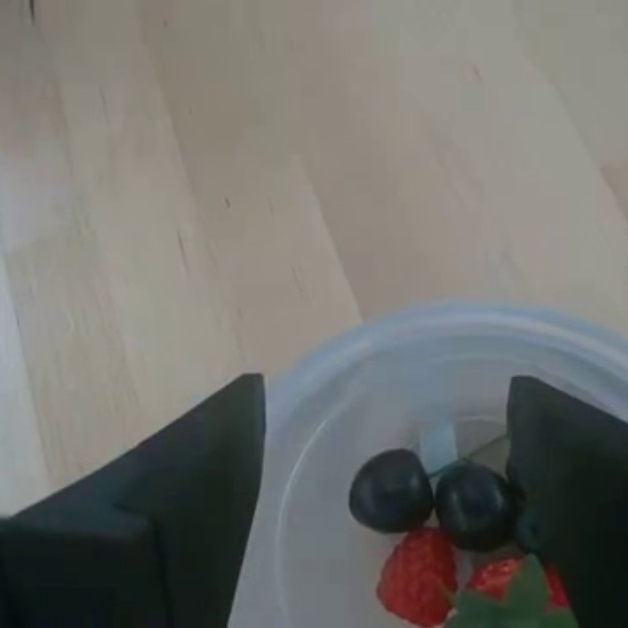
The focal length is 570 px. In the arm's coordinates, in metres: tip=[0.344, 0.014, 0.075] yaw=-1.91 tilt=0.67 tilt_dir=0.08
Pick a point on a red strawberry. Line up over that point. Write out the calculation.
Red strawberry: at (416, 590)
Going straight down, the gripper lands at: (450, 424)
Offset right in the image ≈ -0.009 m
Offset up in the image ≈ -0.047 m
Image right, in the arm's axes = (cos(yaw), sin(yaw)) = (cos(-1.91), sin(-1.91)) = (-0.333, -0.943)
Image up, in the arm's axes = (-sin(yaw), cos(yaw)) = (0.943, -0.333)
Move = offset right × image right + offset up × image up = -0.009 × (-0.333, -0.943) + (-0.047) × (0.943, -0.333) = (-0.041, 0.024) m
New position = tip + move = (0.344, 0.014) + (-0.041, 0.024) = (0.303, 0.038) m
Distance to move = √((-0.041)² + 0.024²) = 0.048 m
Lined up before moving (within 0.02 m)? 0.048 ≥ 0.02, so no
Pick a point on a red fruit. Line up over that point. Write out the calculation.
Red fruit: at (489, 581)
Going straight down, the gripper lands at: (450, 424)
Offset right in the image ≈ 0.011 m
Offset up in the image ≈ -0.044 m
Image right, in the arm's axes = (cos(yaw), sin(yaw)) = (cos(-1.91), sin(-1.91)) = (-0.333, -0.943)
Image up, in the arm's axes = (-sin(yaw), cos(yaw)) = (0.943, -0.333)
Move = offset right × image right + offset up × image up = 0.011 × (-0.333, -0.943) + (-0.044) × (0.943, -0.333) = (-0.045, 0.004) m
New position = tip + move = (0.344, 0.014) + (-0.045, 0.004) = (0.299, 0.018) m
Distance to move = √((-0.045)² + 0.004²) = 0.045 m
Lined up before moving (within 0.02 m)? 0.045 ≥ 0.02, so no
